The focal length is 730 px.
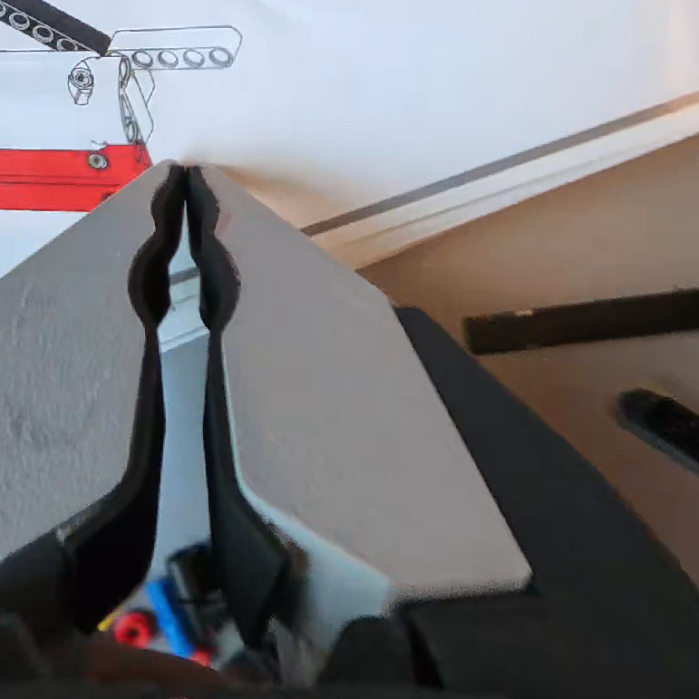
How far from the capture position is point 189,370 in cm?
15.4

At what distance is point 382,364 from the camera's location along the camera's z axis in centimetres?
9.1

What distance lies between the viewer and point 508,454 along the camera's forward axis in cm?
8.4

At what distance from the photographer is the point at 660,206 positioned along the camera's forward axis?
0.525 feet

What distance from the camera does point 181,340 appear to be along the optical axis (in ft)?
0.499

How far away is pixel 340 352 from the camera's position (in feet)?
0.300

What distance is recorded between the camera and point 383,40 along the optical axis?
0.144 metres

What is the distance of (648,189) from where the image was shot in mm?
159

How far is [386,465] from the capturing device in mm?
80
